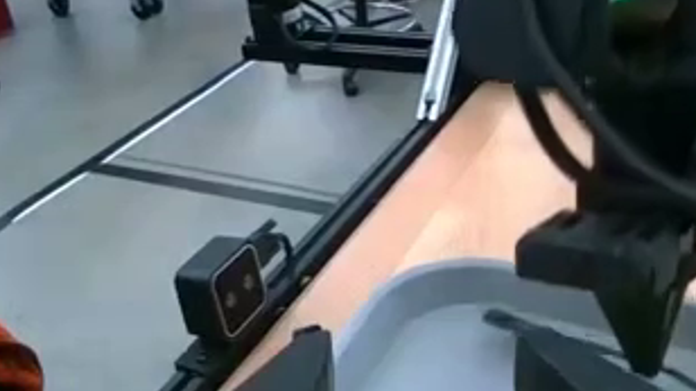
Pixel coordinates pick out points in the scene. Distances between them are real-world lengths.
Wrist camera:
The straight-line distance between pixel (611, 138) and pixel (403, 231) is 26.6 centimeters.
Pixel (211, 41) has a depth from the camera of 375.1 centimeters.
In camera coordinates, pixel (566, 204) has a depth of 53.6 centimeters.
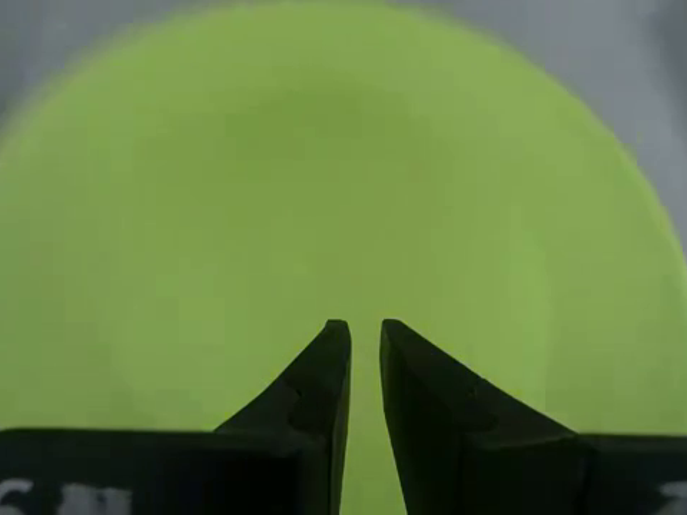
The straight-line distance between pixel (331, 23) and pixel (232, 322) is 13.2 centimeters.
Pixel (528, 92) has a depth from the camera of 20.3 centimeters.
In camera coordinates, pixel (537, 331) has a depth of 16.9 centimeters.
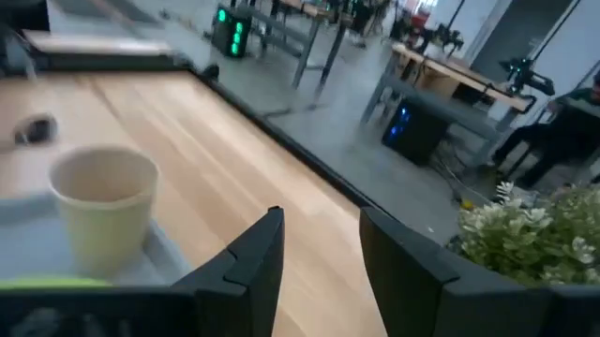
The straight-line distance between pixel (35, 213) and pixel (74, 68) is 39.6 centimeters.
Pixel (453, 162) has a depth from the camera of 303.4 centimeters.
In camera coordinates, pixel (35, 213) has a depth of 31.6 centimeters.
